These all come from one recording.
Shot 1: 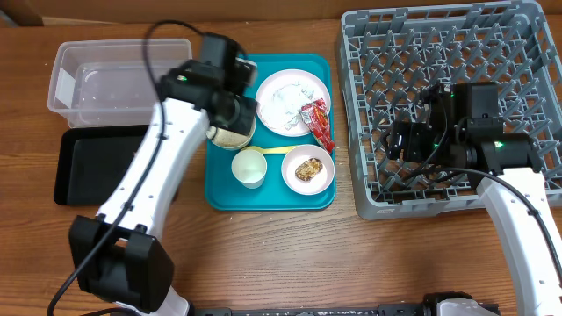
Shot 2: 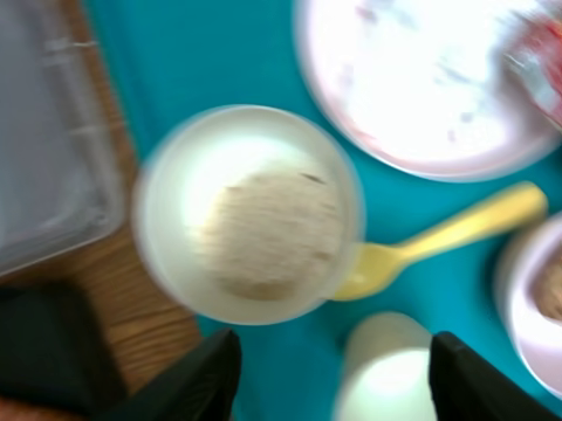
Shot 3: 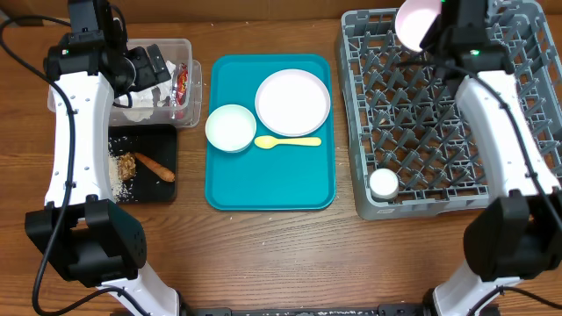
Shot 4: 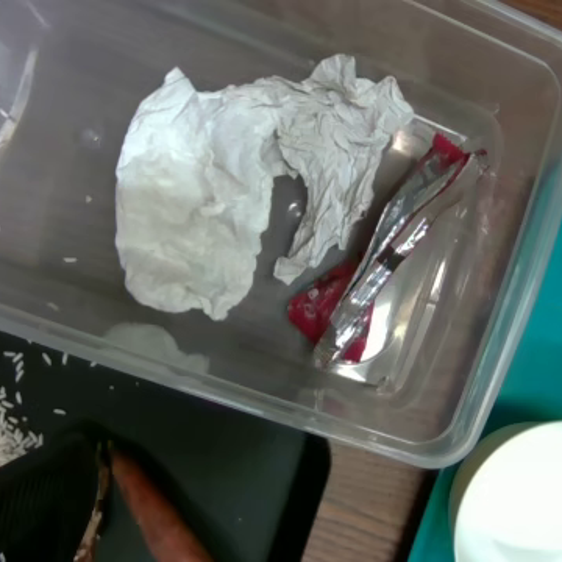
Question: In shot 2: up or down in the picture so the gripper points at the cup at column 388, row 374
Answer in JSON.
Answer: {"value": "down"}

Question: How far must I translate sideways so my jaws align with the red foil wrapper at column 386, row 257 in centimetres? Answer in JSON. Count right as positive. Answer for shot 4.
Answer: {"right_cm": 2.5}

